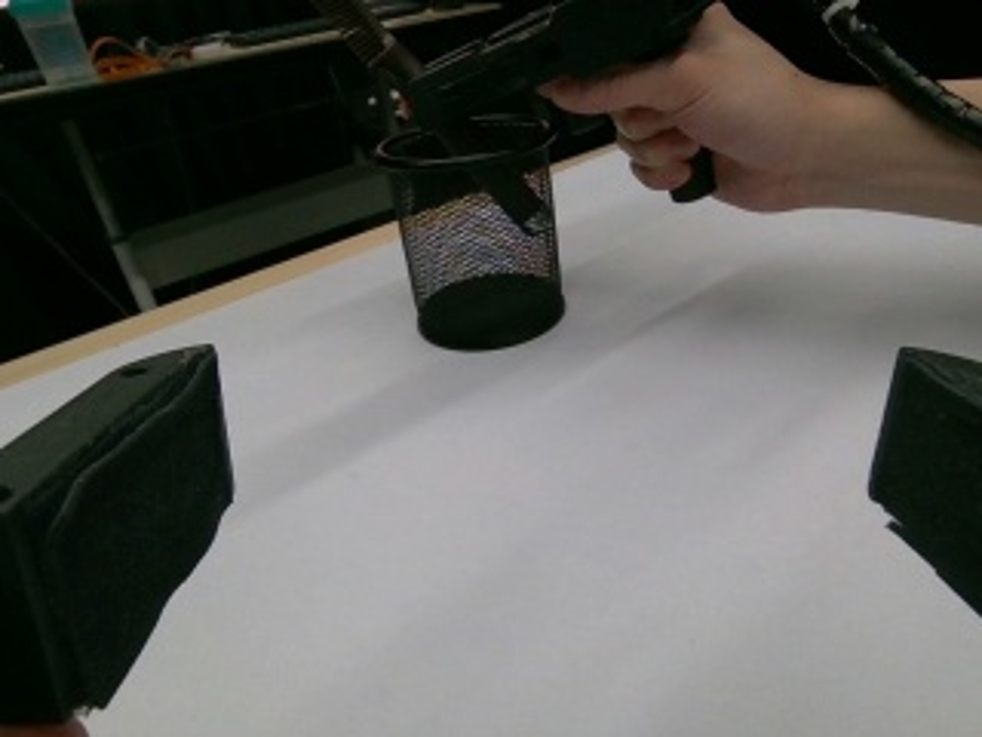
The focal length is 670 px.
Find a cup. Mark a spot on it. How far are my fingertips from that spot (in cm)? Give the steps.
Where the fingertips would meet: at (562, 380), depth ≈ 11.2 cm
Cup: at (477, 250), depth ≈ 32.3 cm
Ahead = object depth - fingertip depth = 32.3 - 11.2 = 21.1 cm
Right of the fingertips ≈ -2.3 cm
Down from the fingertips ≈ -5.9 cm
Total distance = sqrt(ahead^2 + right^2 + down^2) = sqrt(21.1^2 + (-2.3)^2 + (-5.9)^2) = 22.0 cm
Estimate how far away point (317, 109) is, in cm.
179.4
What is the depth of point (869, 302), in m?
0.342
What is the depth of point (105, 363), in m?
0.396
